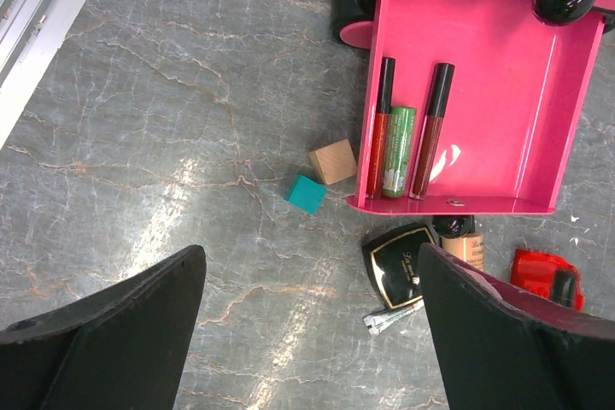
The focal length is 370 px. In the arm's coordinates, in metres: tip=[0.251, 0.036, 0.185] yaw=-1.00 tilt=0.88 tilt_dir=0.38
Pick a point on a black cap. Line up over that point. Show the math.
Black cap: at (443, 68)
Going straight down, the gripper lands at: (266, 222)
Gap right in the image ~ 0.122 m
Gap up in the image ~ 0.116 m
Image right, in the arm's axes = (cos(yaw), sin(yaw)) = (cos(-1.00), sin(-1.00)) = (0.540, -0.841)
Image up, in the arm's axes = (-sin(yaw), cos(yaw)) = (0.841, 0.540)
Move = gap right * image right + gap up * image up = 0.122 * (0.540, -0.841) + 0.116 * (0.841, 0.540) = (0.163, -0.040) m
New position = tip + move = (0.251, 0.036) + (0.163, -0.040) = (0.414, -0.004) m
Distance to move = sqrt(0.163**2 + (-0.040)**2) = 0.168 m
Lined up to begin with (within 0.02 m)? 0.168 >= 0.02, so no
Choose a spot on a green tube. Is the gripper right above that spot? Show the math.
Green tube: at (398, 147)
Going straight down, the gripper lands at: (266, 222)
Gap right in the image ~ 0.091 m
Gap up in the image ~ 0.059 m
Image right, in the arm's axes = (cos(yaw), sin(yaw)) = (cos(-1.00), sin(-1.00)) = (0.540, -0.841)
Image up, in the arm's axes = (-sin(yaw), cos(yaw)) = (0.841, 0.540)
Move = gap right * image right + gap up * image up = 0.091 * (0.540, -0.841) + 0.059 * (0.841, 0.540) = (0.099, -0.045) m
New position = tip + move = (0.251, 0.036) + (0.099, -0.045) = (0.350, -0.009) m
Distance to move = sqrt(0.099**2 + (-0.045)**2) = 0.109 m
Lined up (within 0.02 m)? 0.109 >= 0.02, so no
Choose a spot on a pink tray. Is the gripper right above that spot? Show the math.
Pink tray: at (521, 60)
Going straight down, the gripper lands at: (266, 222)
Gap right in the image ~ 0.193 m
Gap up in the image ~ 0.129 m
Image right, in the arm's axes = (cos(yaw), sin(yaw)) = (cos(-1.00), sin(-1.00)) = (0.540, -0.841)
Image up, in the arm's axes = (-sin(yaw), cos(yaw)) = (0.841, 0.540)
Move = gap right * image right + gap up * image up = 0.193 * (0.540, -0.841) + 0.129 * (0.841, 0.540) = (0.213, -0.093) m
New position = tip + move = (0.251, 0.036) + (0.213, -0.093) = (0.464, -0.057) m
Distance to move = sqrt(0.213**2 + (-0.093)**2) = 0.232 m
Lined up (within 0.02 m)? 0.232 >= 0.02, so no
